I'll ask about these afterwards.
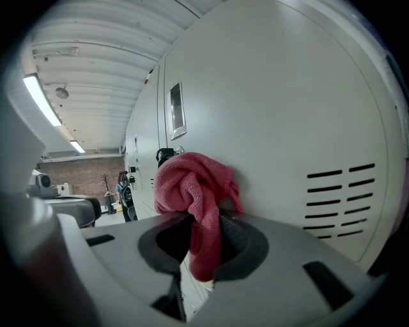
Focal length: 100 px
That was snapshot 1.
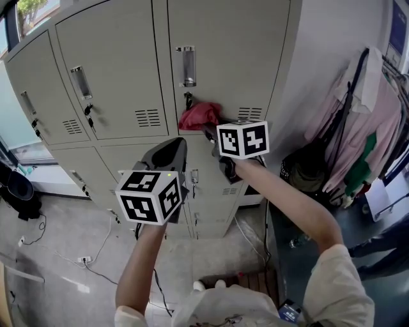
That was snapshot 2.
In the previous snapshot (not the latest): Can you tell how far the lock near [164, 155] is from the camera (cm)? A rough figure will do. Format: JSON {"result_cm": 12}
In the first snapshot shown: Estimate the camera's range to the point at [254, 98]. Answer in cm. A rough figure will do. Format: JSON {"result_cm": 7}
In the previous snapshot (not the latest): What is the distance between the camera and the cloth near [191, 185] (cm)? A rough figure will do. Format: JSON {"result_cm": 9}
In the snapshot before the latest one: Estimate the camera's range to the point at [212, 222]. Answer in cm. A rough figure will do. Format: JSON {"result_cm": 8}
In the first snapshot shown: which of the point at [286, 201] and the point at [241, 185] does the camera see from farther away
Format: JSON {"result": "point at [241, 185]"}
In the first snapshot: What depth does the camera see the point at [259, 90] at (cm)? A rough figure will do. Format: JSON {"result_cm": 7}
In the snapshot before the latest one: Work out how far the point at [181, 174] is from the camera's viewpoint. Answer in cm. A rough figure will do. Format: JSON {"result_cm": 10}
